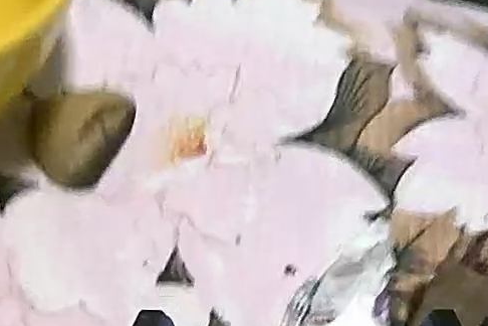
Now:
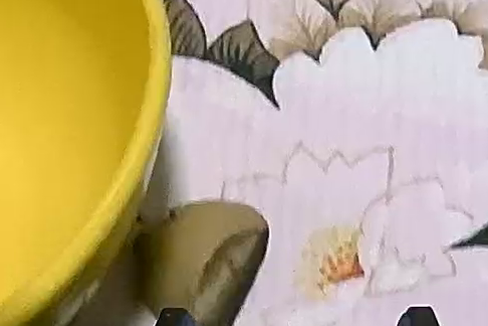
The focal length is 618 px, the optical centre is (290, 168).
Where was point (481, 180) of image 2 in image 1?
[307, 98]
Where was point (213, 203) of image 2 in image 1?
[95, 91]
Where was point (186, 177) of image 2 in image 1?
[76, 70]
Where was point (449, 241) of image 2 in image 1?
[276, 137]
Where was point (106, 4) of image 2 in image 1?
out of view
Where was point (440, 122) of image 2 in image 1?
[278, 54]
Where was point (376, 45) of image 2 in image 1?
out of view
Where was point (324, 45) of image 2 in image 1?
out of view
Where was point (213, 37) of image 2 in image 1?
out of view
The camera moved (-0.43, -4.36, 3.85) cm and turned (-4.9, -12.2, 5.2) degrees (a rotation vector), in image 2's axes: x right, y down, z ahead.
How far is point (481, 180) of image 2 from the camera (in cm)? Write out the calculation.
Same point in image 1: (307, 98)
Lens distortion: too large to triangulate
Estimated depth: about 14.8 cm
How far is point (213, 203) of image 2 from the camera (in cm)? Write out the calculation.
Same point in image 1: (95, 91)
Lens distortion: too large to triangulate
Estimated depth: about 14.5 cm
